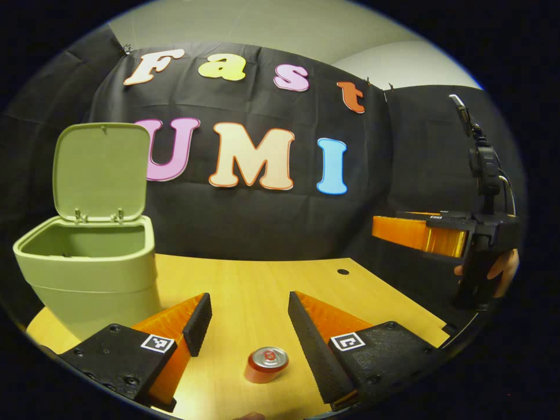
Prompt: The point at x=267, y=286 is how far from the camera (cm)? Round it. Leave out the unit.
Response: 54

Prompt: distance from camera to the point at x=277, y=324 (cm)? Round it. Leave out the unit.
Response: 36

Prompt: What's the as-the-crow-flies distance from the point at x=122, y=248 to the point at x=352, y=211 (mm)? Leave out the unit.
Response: 858

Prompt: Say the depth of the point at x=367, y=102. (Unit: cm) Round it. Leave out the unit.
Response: 82

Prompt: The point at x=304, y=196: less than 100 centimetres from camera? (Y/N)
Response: Y

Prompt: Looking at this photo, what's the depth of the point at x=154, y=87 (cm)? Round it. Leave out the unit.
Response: 51

